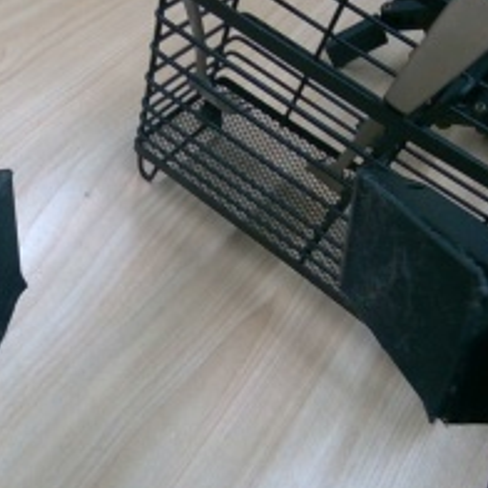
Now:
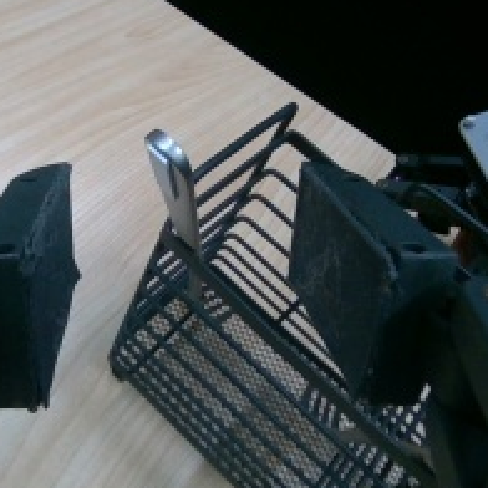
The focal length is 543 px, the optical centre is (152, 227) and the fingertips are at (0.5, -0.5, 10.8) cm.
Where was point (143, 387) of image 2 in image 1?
[174, 174]
